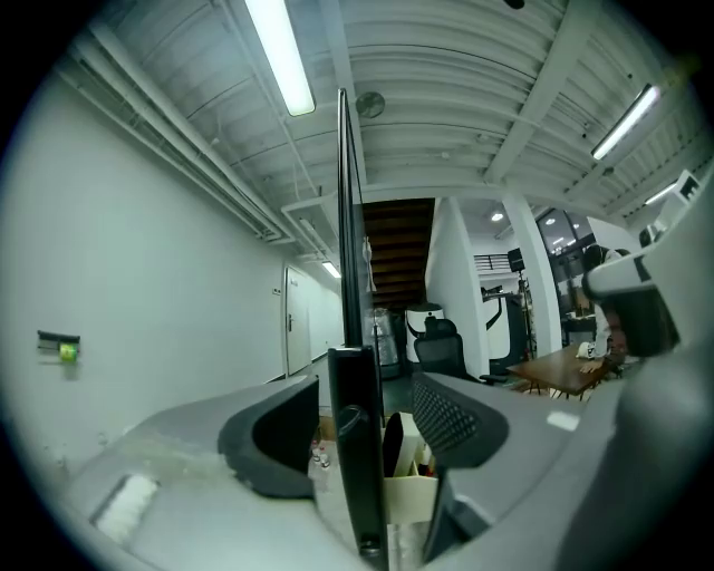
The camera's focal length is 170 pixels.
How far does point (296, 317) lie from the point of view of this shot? Roughly 3.08 m from the viewpoint.
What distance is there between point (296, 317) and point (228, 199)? It's about 2.25 m.
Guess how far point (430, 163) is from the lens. That's 1.63 m.
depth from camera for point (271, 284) Maybe 2.55 m.
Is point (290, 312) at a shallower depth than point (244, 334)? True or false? false
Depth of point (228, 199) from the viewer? Depth: 1.53 m.
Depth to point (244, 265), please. 2.00 m or so.
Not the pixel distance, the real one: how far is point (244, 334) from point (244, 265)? It's about 0.89 m.
